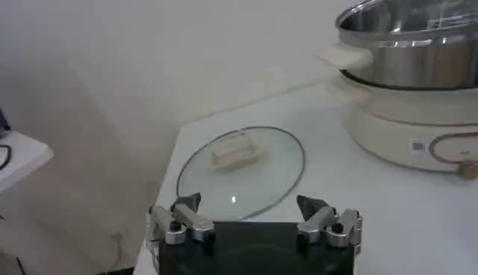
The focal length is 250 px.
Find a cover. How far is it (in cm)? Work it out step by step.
Position in the image: (240, 172)
Edge pixels: (176, 196), (303, 151)
Apparent span = √((303 − 176)² + (196 − 151)²) = 135 px
Physical span ≈ 28.1 cm
Distance from the camera = focal length × physical span / apparent span = 250 × 28.1 / 135 = 52.0 cm
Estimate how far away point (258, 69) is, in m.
0.707
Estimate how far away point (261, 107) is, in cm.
72.5
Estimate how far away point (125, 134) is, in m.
0.844
